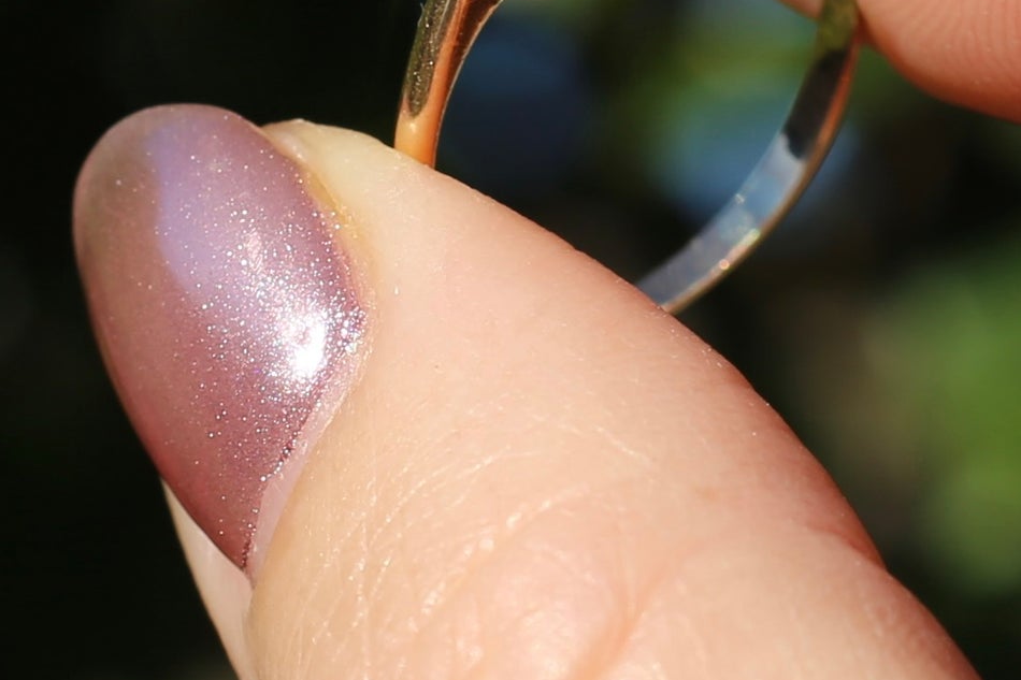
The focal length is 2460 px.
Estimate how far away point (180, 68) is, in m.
0.14
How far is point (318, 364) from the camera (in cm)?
7.8
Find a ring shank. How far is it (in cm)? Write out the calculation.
Location: (777, 160)
Edges: (419, 39), (843, 113)
Size in pixels = √((843 − 419)² + (113 − 39)²) = 430 px
Actual size ≈ 1.9 cm
Depth = focal length × actual size ÷ size in pixels = 2460 × 1.9 ÷ 430 = 10.9 cm
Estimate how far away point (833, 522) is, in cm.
7.4
